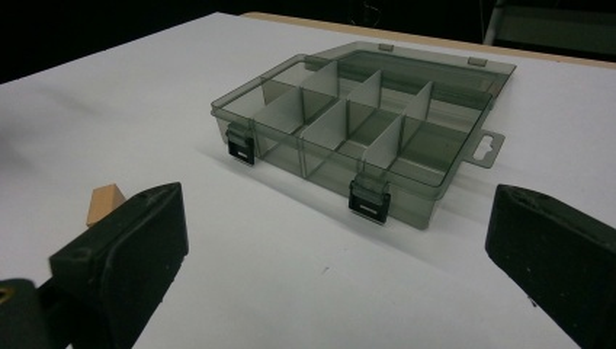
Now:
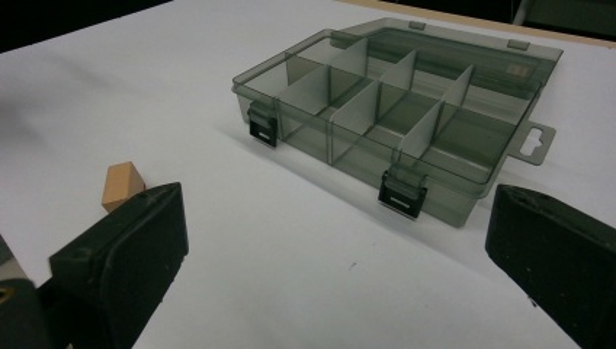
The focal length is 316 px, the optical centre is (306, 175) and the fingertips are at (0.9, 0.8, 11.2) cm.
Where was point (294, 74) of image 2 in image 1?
[269, 97]
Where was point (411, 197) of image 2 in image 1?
[377, 203]
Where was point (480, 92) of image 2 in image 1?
[440, 105]
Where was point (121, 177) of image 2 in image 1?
[105, 199]
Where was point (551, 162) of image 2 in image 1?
[503, 165]
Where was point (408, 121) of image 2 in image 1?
[375, 134]
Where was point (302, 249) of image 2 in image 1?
[279, 257]
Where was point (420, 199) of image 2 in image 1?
[385, 205]
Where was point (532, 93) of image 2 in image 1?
[484, 104]
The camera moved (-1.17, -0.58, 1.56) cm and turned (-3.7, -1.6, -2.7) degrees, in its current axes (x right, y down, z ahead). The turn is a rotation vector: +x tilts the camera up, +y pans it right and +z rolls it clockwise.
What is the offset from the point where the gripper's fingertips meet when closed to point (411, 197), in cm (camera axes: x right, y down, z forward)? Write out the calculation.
In image 1: (377, 203)
Lens distortion: small
Without the rotation = (377, 203) rotated by (3.7, 1.6, 2.7) degrees = (385, 186)
Disparity in x = 385 - 411 = -26 px
Pixels from centre = 385 - 306 = 79 px
Depth = (focal length · move right - pixels from centre · move ahead) / disparity = (316 · (-1.17) - 79 · 1.56) / (-26) = (-369.72 - 123.24) / (-26) = -492.96 / (-26) = 19.0 cm
Right of the camera = (x - centre x) · depth / focal length = (411 - 306) · 19.0 / 316 = 6.3 cm
Down from the camera = (y - centre y) · depth / focal length = (197 - 175) · 19.0 / 316 = 1.3 cm
From the fingertips = (right, down, depth) - fingertips = (6.3, 1.3, 19.0) - (0.9, 0.8, 11.2) = (5.4, 0.5, 7.8) cm
Is that point where the fingertips would close? no
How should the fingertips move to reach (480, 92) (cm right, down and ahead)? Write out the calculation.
In image 1: (440, 105)
Lens distortion: small
Without the rotation = (440, 105) rotated by (3.7, 1.6, 2.7) degrees = (457, 89)
Disparity in x = 457 - 480 = -23 px
Pixels from centre = 457 - 306 = 151 px
Depth = (focal length · move right - pixels from centre · move ahead) / disparity = (316 · (-1.17) - 151 · 1.56) / (-23) = (-369.72 - 235.56) / (-23) = -605.28 / (-23) = 26.3 cm
Right of the camera = (x - centre x) · depth / focal length = (480 - 306) · 26.3 / 316 = 14.5 cm
Down from the camera = (y - centre y) · depth / focal length = (92 - 175) · 26.3 / 316 = -6.9 cm
From the fingertips = (right, down, depth) - fingertips = (14.5, -6.9, 26.3) - (0.9, 0.8, 11.2) = (13.6, -7.7, 15.1) cm
Is that point where the fingertips would close? no
